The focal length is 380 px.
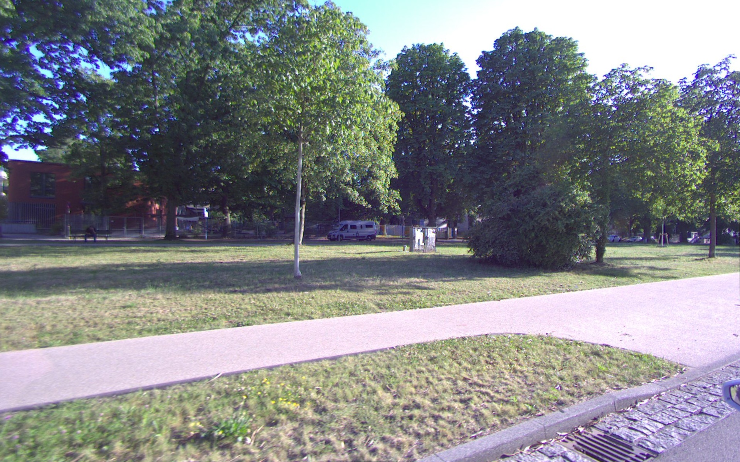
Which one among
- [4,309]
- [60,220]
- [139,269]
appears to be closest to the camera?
[4,309]

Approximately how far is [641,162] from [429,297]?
34.4ft

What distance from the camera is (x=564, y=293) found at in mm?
8516

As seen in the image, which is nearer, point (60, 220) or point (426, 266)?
point (426, 266)

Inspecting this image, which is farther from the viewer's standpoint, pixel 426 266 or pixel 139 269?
pixel 426 266

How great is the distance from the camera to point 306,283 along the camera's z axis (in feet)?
24.6

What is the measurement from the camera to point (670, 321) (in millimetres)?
6497

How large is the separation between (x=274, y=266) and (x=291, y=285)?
3.43 meters

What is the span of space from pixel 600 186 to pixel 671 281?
170 inches

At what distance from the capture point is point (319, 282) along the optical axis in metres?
7.67

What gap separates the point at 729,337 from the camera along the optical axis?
5.75 meters

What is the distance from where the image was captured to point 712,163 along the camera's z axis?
699 inches

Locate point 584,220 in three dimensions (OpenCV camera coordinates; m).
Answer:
(6.57, -0.41, 11.78)

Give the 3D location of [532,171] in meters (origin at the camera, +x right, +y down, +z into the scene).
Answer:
(5.88, -2.21, 13.95)

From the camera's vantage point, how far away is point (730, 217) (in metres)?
55.5

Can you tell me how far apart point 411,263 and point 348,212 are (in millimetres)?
42909

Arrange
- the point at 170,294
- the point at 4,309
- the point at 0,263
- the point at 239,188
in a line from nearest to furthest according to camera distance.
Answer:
the point at 4,309, the point at 170,294, the point at 0,263, the point at 239,188

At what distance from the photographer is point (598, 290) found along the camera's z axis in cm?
913

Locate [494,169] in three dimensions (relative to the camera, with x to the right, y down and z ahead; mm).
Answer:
(10871, -5500, 33957)

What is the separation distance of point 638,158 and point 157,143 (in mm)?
23283

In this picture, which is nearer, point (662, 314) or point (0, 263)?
point (662, 314)

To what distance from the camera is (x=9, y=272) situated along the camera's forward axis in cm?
850

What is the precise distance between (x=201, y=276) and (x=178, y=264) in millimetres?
3081
